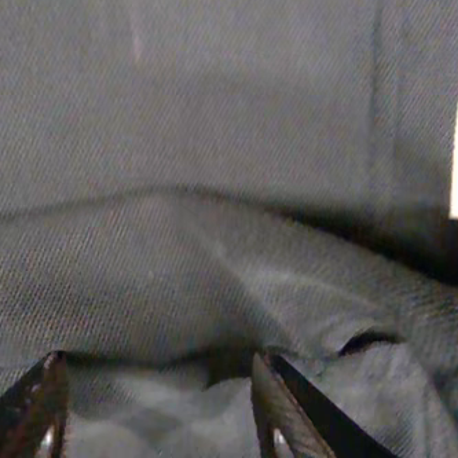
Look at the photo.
> What's the approach distance from the fingertips to the dark fabric at [101, 161] in metres?
about 0.025 m
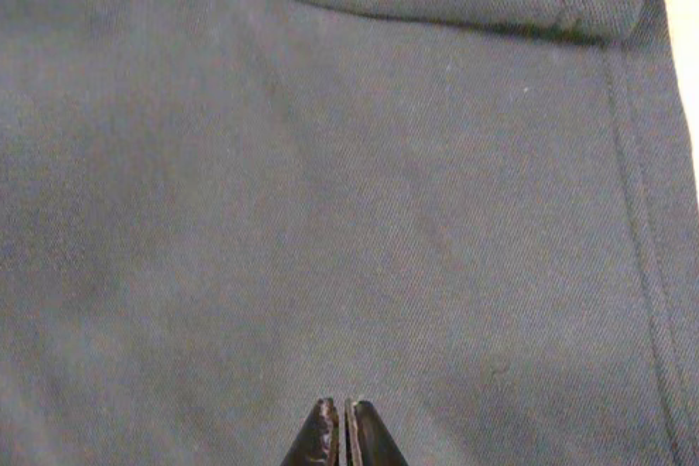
> What's the approach distance from the fingertips to the dark fabric at [269, 204] in metres?
about 0.070 m
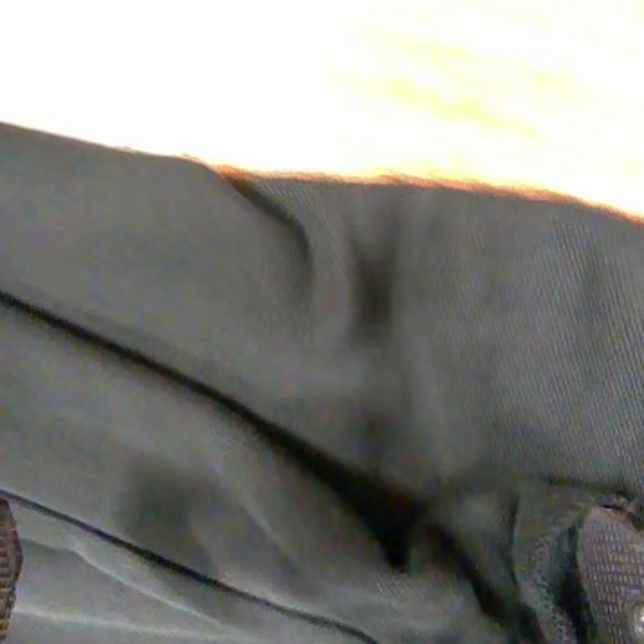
> What's the approach distance from the fingertips to the dark fabric at [267, 374] in metres?
about 0.037 m
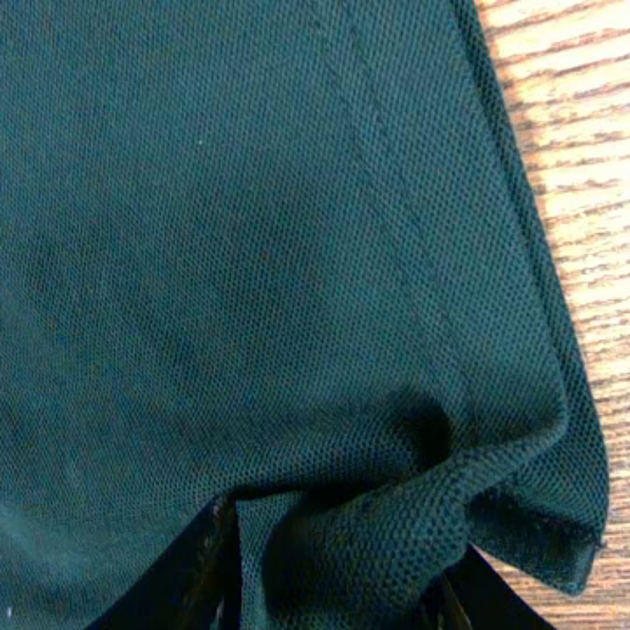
> What's the approach distance from the fingertips to the dark fabric at [167, 280] in metres?
about 0.028 m
